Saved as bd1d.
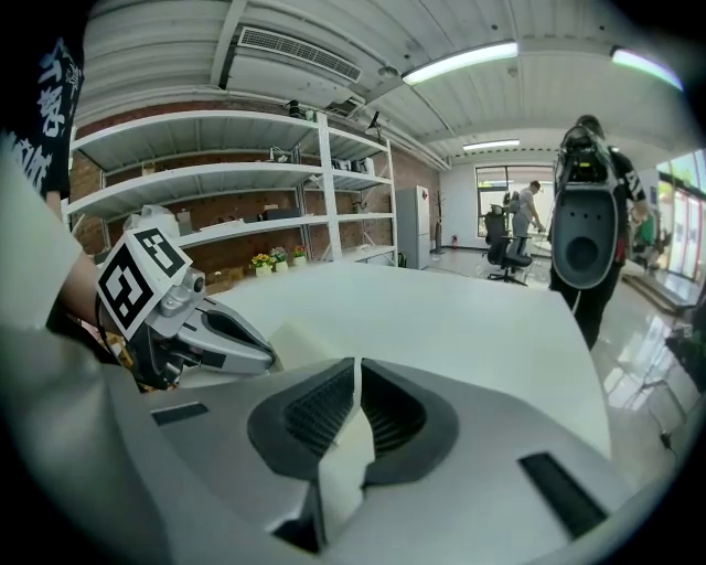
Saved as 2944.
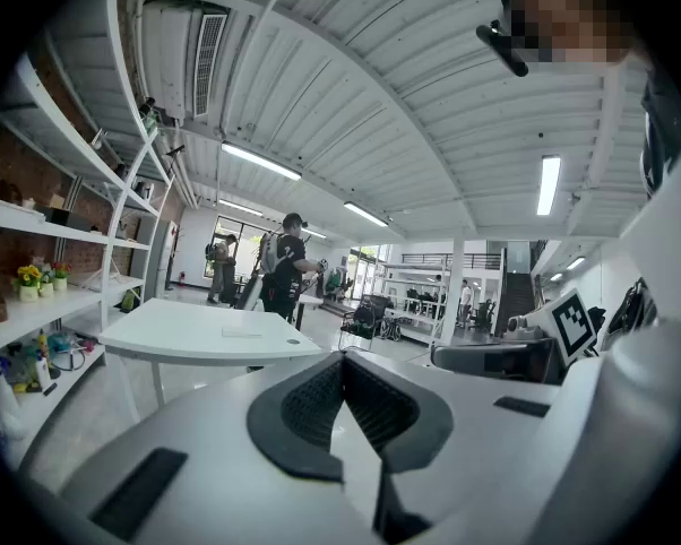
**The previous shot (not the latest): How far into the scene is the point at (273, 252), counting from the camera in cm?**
140

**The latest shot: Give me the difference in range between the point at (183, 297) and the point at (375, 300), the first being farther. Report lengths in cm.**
47

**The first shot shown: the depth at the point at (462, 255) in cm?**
393

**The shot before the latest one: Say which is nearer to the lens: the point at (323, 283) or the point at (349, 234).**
point at (323, 283)

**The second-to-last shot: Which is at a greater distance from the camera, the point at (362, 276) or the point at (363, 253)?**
point at (363, 253)

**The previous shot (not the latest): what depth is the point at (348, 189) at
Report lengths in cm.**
215

